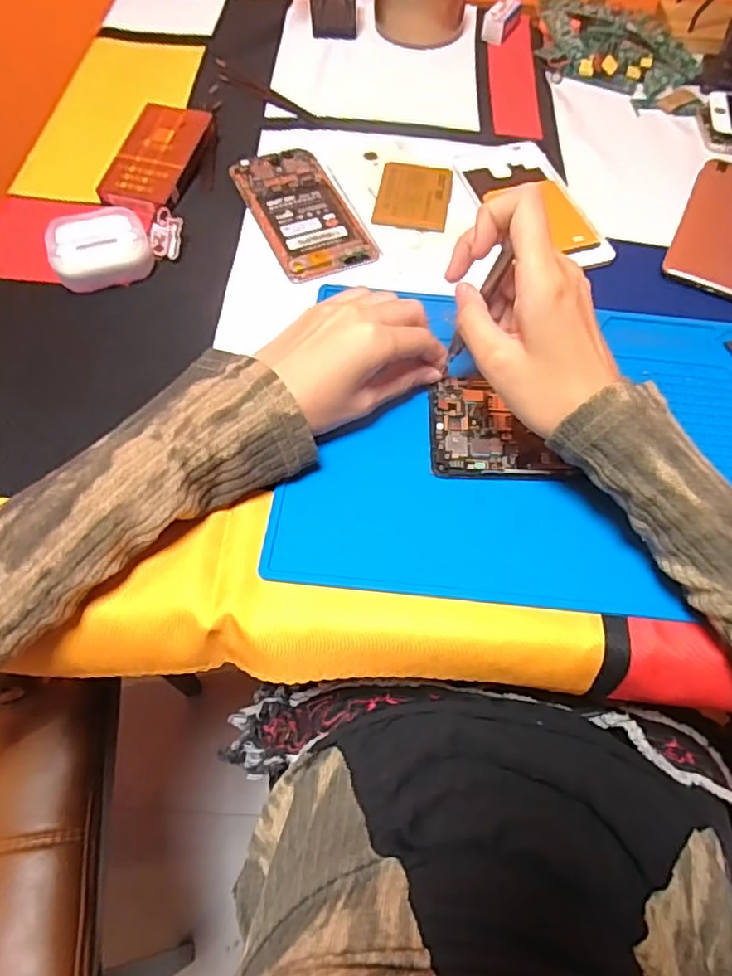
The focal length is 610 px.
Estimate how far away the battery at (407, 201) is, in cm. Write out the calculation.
Edges: (377, 192), (449, 203)
Actual span ≈ 5.6 cm
Span in pixels = √((449 - 377)² + (203 - 192)²) = 73 px
Depth = focal length × actual span / span in pixels = 610 × 5.6 / 73 = 46.8 cm
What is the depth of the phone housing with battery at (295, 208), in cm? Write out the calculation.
Edges: (269, 153), (338, 273)
Actual span ≈ 10.5 cm
Span in pixels = √((338 - 269)² + (273 - 153)²) = 138 px
Depth = focal length × actual span / span in pixels = 610 × 10.5 / 138 = 46.4 cm
